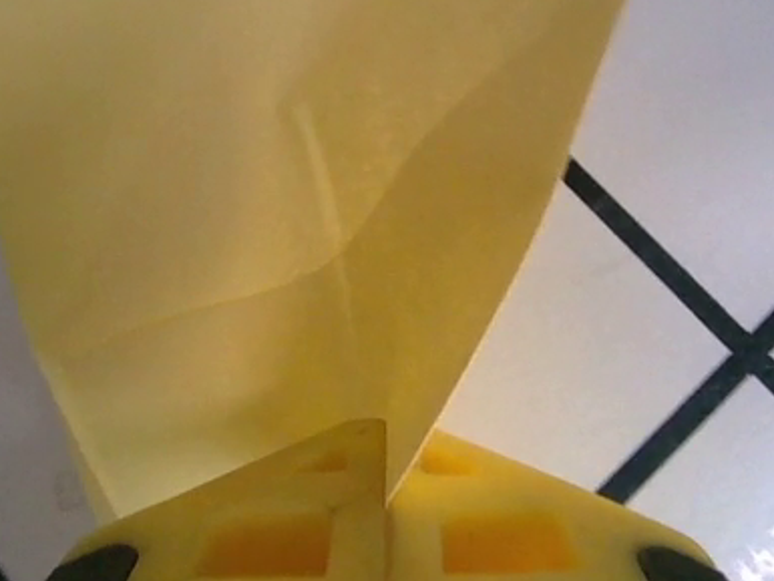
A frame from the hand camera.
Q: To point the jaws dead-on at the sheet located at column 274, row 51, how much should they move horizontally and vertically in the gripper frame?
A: 16 millimeters to the left, 35 millimeters up.
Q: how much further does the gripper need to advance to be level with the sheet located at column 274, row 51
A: Around 50 millimeters.
